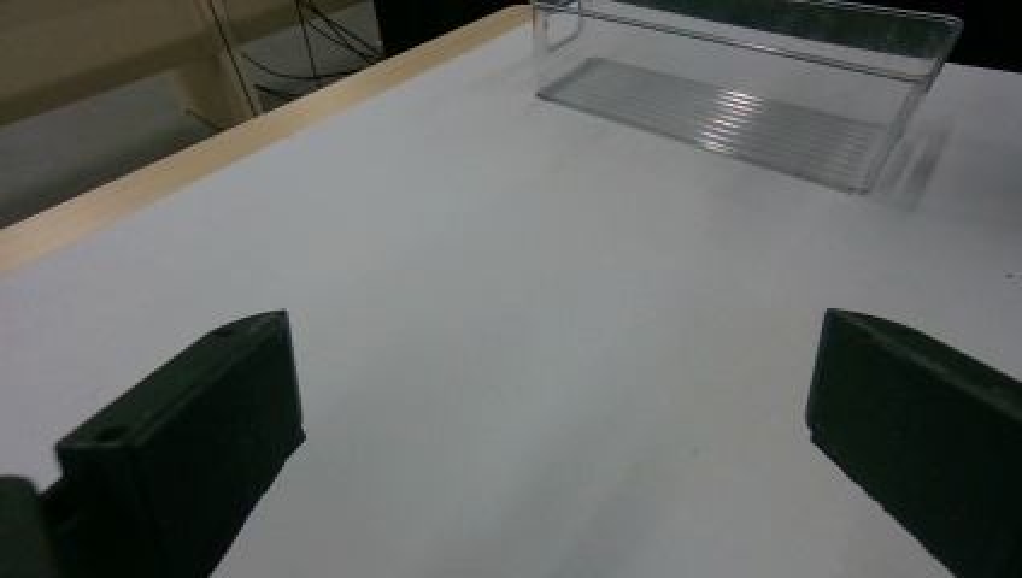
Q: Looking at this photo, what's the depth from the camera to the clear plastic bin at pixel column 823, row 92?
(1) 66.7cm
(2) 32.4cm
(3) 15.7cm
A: 2
